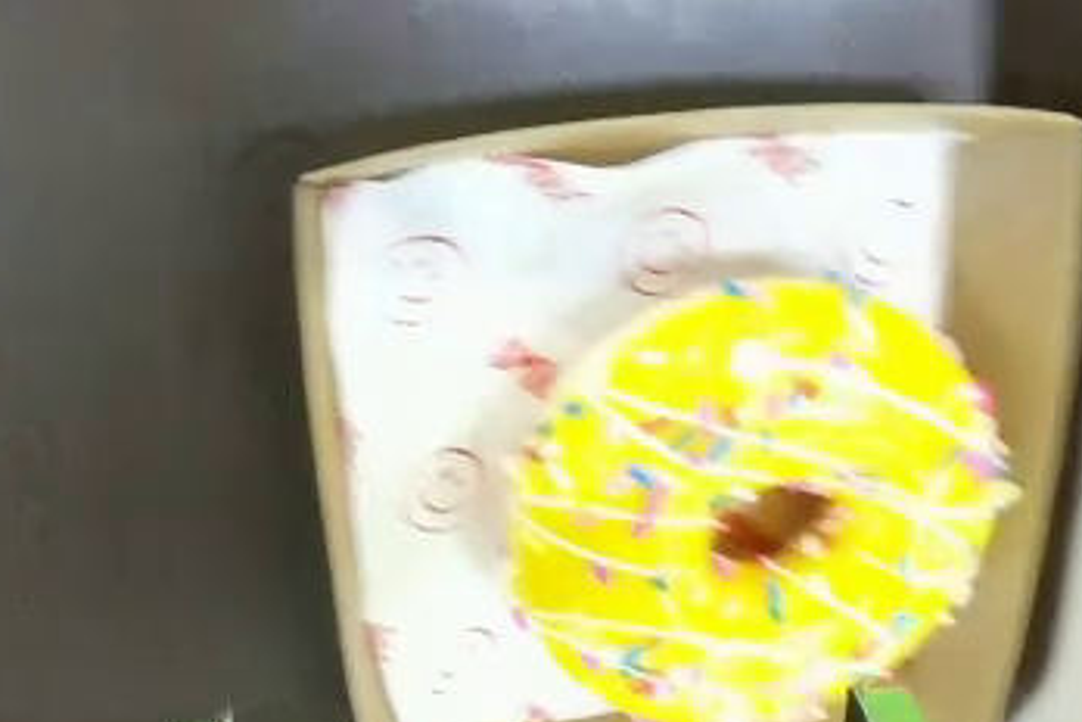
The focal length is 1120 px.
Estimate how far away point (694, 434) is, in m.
0.189
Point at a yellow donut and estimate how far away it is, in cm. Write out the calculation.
Pixel: (760, 511)
Opposite edges: (569, 673), (935, 331)
Size in the image = √((935 − 569)² + (673 − 331)²) = 501 px
True size ≈ 9.1 cm
Distance from the camera = focal length × true size ÷ size in the image = 1120 × 9.1 ÷ 501 = 20.3 cm
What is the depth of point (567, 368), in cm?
19.7
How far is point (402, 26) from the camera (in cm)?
18.7
